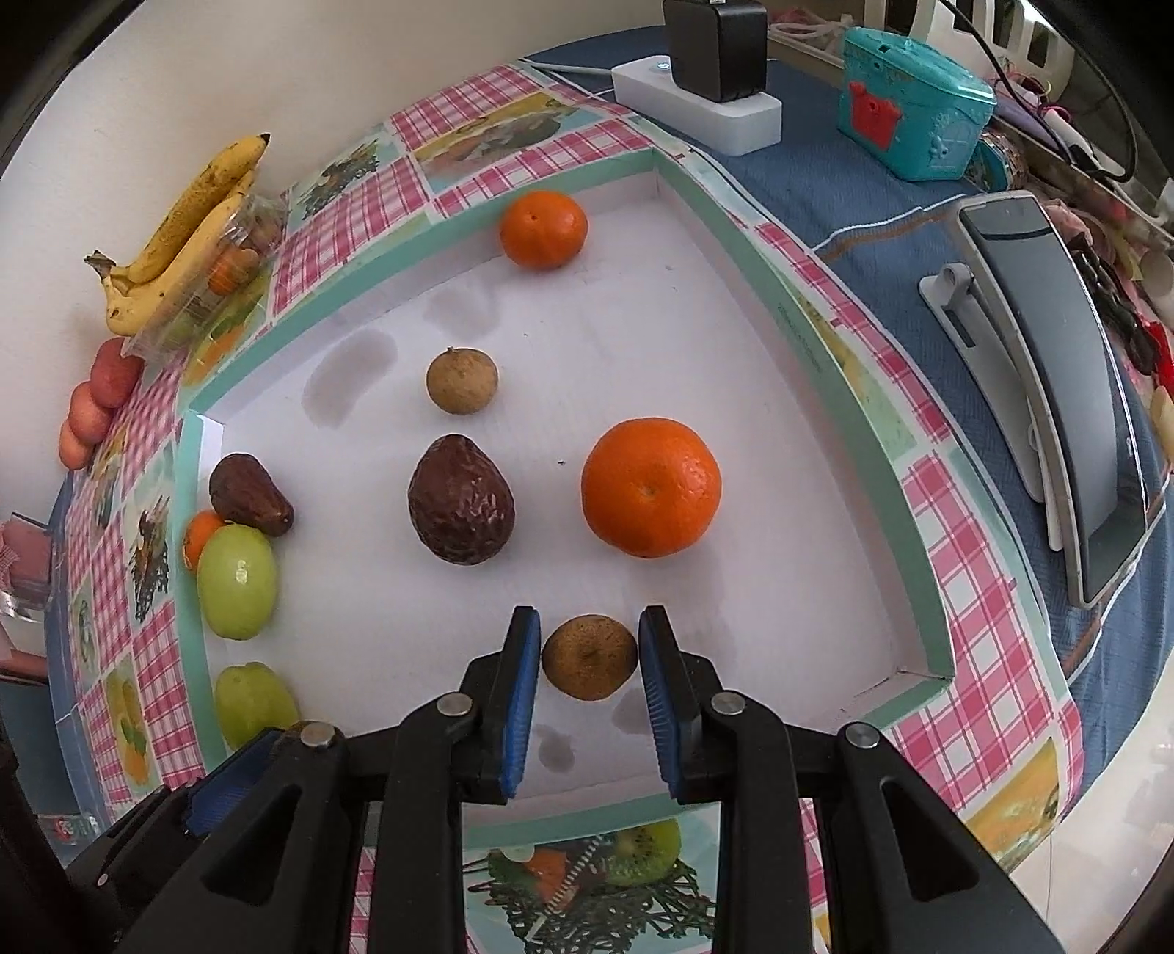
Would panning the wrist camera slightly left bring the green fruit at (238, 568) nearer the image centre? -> Yes
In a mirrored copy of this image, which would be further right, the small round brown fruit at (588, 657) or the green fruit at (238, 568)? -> The green fruit
